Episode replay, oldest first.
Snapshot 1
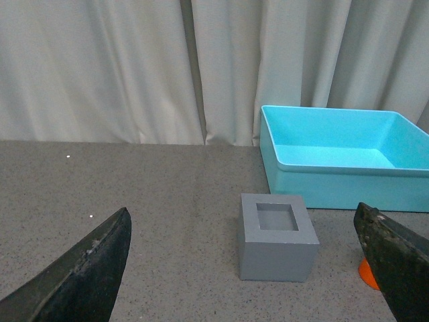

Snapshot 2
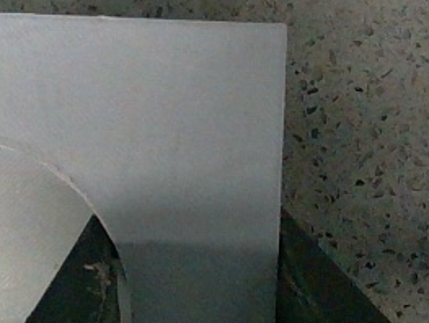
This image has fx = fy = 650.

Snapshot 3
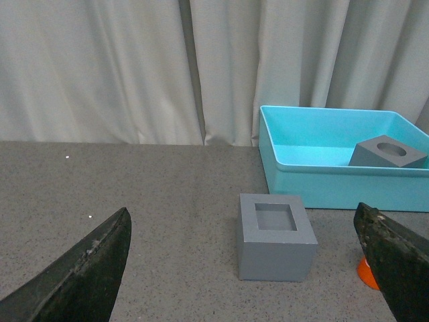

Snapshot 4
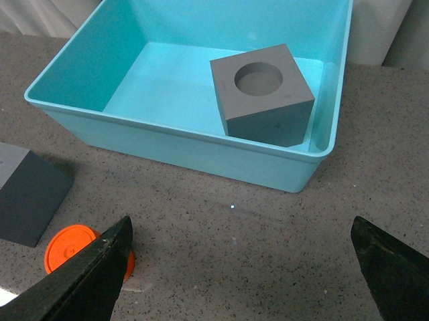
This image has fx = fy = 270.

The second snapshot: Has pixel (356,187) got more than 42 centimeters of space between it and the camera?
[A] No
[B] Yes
[A] No
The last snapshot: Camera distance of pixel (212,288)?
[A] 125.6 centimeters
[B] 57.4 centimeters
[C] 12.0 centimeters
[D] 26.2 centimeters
[D] 26.2 centimeters
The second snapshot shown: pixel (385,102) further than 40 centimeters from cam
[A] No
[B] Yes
[A] No
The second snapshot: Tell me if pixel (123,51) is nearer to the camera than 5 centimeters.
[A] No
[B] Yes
[A] No
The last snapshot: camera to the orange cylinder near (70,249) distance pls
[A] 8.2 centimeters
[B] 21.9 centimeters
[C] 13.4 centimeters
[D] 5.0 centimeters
[B] 21.9 centimeters
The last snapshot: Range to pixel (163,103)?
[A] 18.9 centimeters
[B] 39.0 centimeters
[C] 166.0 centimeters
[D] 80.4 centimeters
[B] 39.0 centimeters
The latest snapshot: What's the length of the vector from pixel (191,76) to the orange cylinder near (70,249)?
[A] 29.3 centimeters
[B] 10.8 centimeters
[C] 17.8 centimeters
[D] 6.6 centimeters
[A] 29.3 centimeters
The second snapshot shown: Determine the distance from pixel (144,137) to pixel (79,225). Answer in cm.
1.9 centimeters
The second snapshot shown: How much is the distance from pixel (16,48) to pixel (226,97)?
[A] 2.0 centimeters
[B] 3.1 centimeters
[B] 3.1 centimeters
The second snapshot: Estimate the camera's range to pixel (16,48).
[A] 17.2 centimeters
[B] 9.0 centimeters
[B] 9.0 centimeters
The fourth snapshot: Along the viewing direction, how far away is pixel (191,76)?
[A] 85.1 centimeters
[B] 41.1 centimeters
[B] 41.1 centimeters
